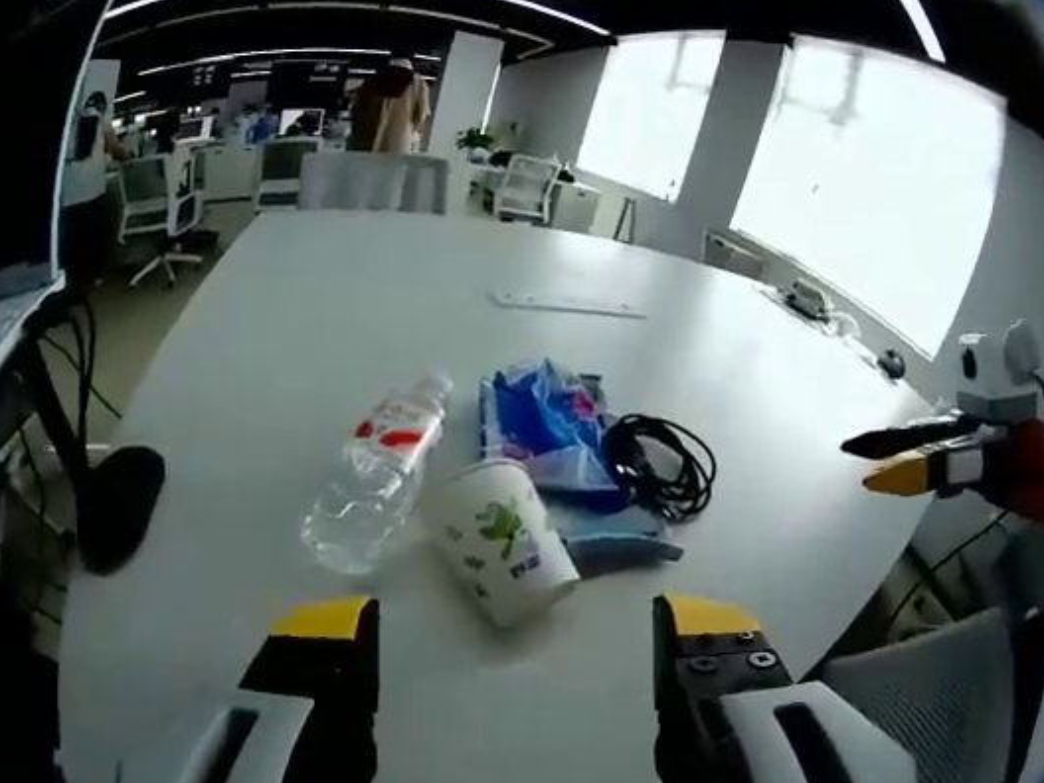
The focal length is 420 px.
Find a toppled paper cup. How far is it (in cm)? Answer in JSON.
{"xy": [501, 538], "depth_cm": 20.8}
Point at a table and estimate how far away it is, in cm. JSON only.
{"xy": [366, 307], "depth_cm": 49.6}
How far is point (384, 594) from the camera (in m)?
0.221
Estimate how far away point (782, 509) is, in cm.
36.6
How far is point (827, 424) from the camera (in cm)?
57.7
